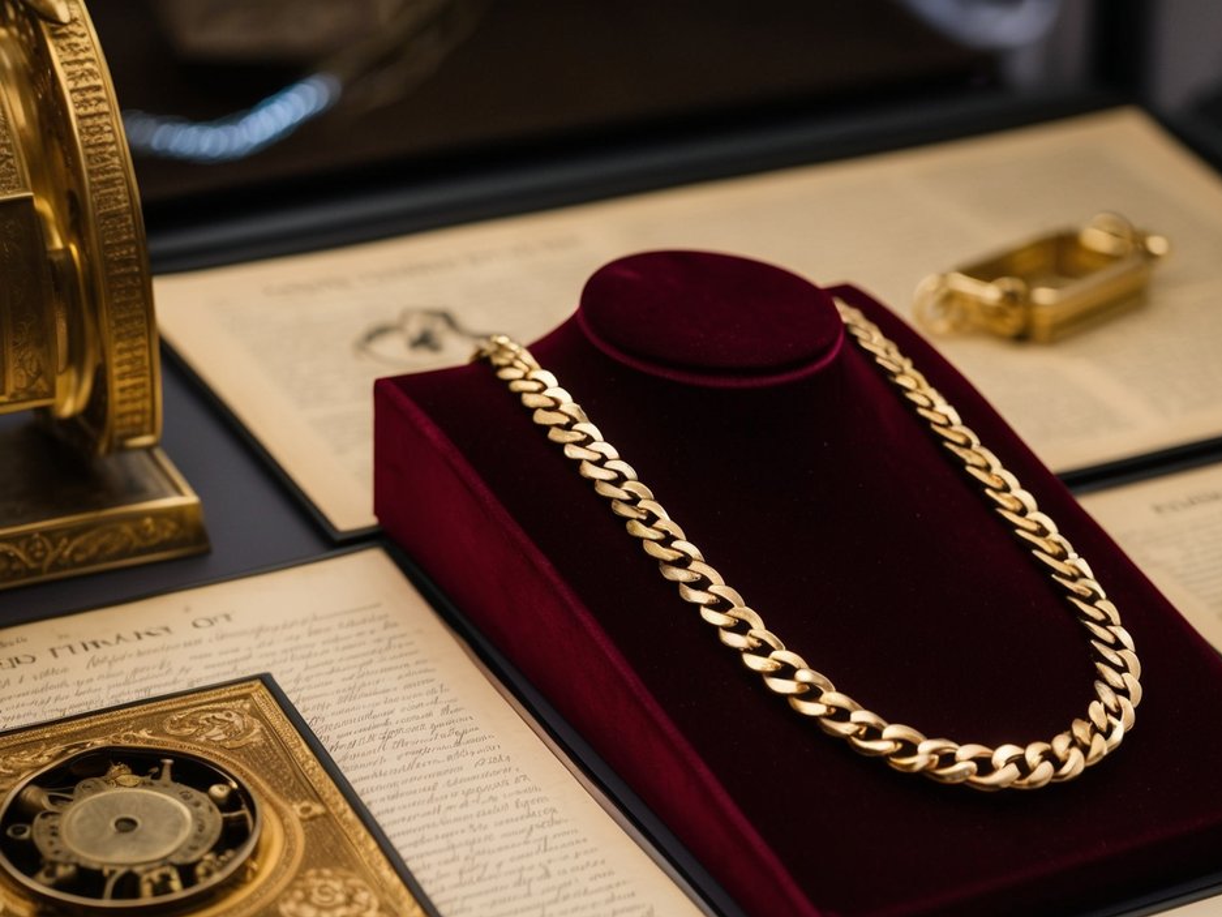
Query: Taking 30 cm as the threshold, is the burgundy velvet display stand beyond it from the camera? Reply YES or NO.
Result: YES.
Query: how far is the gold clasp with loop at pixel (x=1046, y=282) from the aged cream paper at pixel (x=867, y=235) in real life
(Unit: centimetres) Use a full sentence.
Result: The distance separating the aged cream paper at pixel (x=867, y=235) and the gold clasp with loop at pixel (x=1046, y=282) is roughly 6.0 cm.
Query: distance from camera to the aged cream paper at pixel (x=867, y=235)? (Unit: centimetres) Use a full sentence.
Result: The distance from the camera to the aged cream paper at pixel (x=867, y=235) is 99.3 cm.
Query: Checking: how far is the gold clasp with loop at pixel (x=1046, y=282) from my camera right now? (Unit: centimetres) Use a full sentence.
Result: Looking through the camera, the gold clasp with loop at pixel (x=1046, y=282) is about 97.1 cm away.
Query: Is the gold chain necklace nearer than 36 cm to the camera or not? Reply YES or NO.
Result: NO.
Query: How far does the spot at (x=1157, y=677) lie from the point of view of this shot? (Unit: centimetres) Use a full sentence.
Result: The estimated depth of the spot at (x=1157, y=677) from the camera is 74.3 cm.
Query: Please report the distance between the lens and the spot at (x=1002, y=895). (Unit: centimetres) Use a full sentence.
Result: From the lens, the spot at (x=1002, y=895) is about 69.3 cm away.
